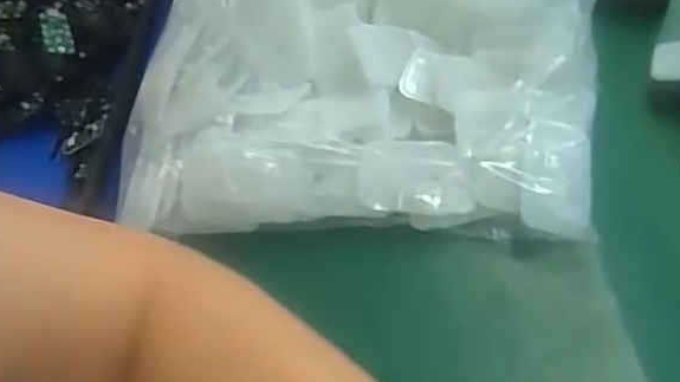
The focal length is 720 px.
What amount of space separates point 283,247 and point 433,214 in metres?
0.090

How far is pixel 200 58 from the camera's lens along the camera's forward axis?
44.8cm

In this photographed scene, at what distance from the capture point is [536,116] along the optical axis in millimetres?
424

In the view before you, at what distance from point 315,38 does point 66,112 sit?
40.1cm

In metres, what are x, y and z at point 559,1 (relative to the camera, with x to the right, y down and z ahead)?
(0.139, -0.119, 0.443)

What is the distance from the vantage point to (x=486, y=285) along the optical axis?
0.409m

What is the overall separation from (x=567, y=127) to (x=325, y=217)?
154 millimetres

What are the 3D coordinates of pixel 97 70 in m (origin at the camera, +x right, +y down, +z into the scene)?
(-0.267, -0.133, 0.797)

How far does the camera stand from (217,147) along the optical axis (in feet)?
1.385

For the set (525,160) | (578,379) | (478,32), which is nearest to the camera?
(578,379)

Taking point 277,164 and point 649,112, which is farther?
point 649,112

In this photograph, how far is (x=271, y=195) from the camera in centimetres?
42.7

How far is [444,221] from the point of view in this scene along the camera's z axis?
42.5cm

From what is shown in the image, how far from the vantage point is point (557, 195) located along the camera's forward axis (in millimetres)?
407

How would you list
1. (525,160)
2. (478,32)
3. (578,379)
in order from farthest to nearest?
(478,32)
(525,160)
(578,379)

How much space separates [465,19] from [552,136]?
10.5cm

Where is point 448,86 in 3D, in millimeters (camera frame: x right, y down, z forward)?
(69, -66, 449)

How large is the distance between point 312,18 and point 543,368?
0.851ft

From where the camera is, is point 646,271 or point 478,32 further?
point 478,32

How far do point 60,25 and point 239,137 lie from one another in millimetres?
480

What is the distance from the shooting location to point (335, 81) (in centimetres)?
46.7

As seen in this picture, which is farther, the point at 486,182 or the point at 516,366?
the point at 486,182

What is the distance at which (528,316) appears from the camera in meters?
0.392
